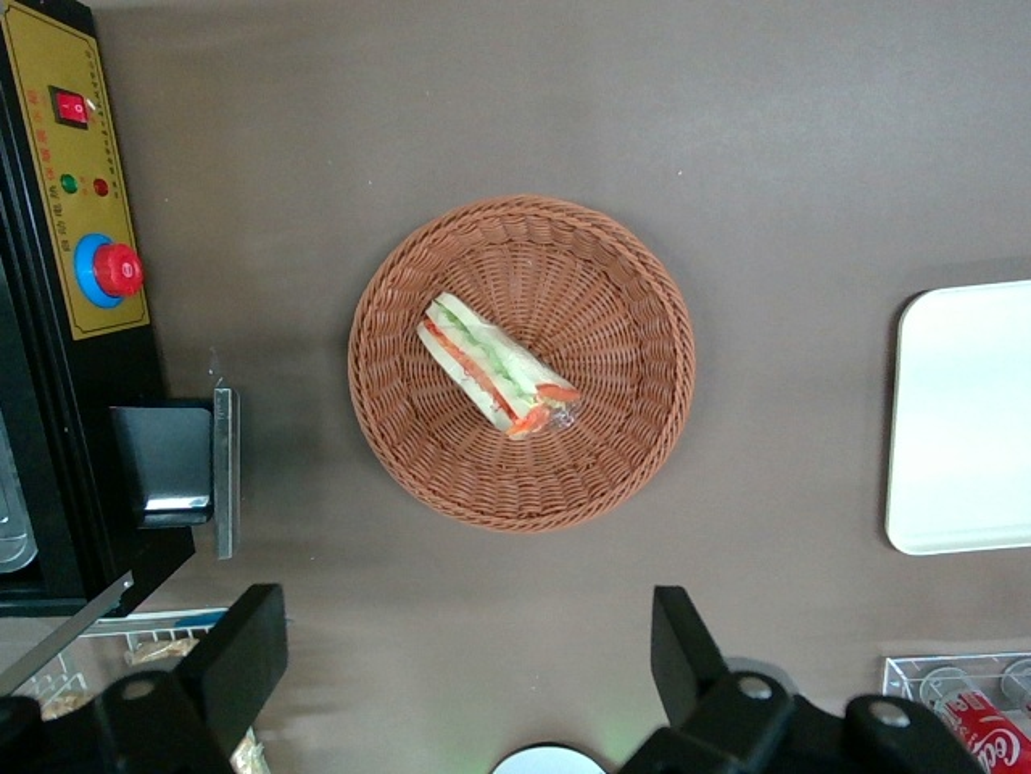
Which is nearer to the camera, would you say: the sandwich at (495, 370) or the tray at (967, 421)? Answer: the sandwich
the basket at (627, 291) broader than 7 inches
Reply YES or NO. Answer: YES
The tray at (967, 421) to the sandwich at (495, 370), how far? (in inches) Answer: 17.9 inches
